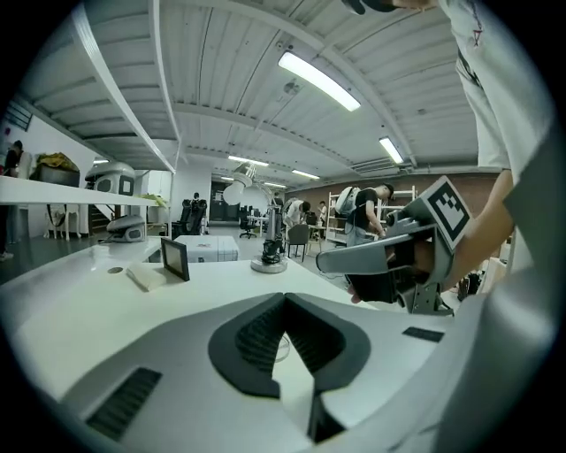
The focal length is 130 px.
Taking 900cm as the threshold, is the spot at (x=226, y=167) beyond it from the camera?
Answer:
no
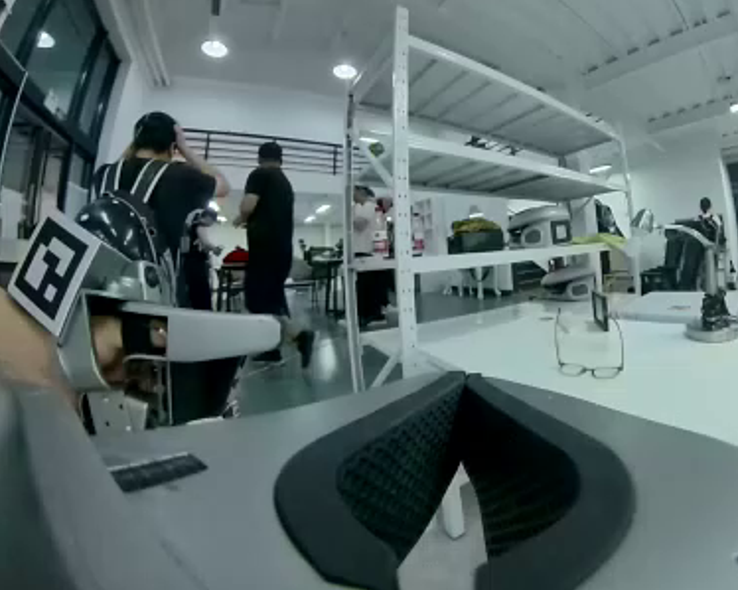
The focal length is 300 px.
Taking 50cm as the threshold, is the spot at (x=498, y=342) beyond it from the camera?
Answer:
yes
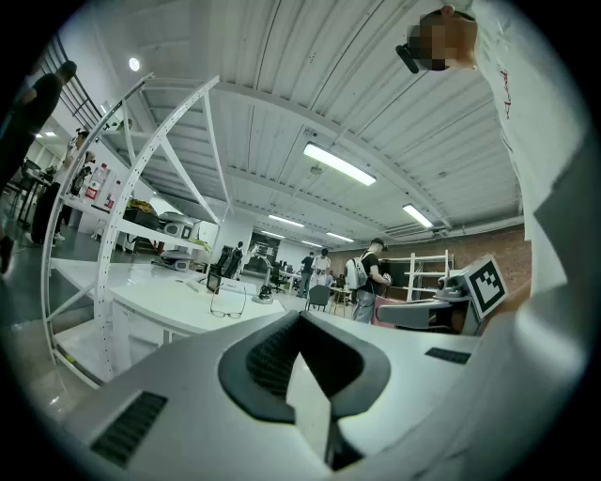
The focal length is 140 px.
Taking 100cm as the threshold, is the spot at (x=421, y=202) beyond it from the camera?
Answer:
yes
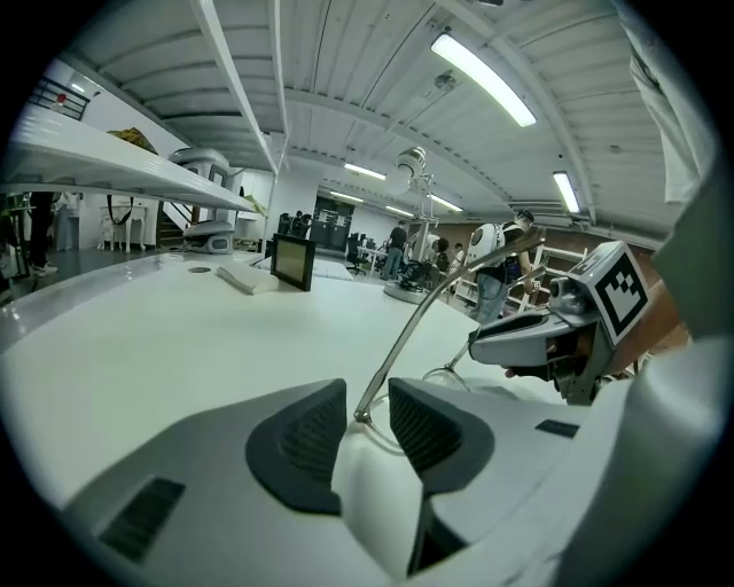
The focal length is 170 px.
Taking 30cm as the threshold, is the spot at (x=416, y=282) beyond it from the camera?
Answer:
yes
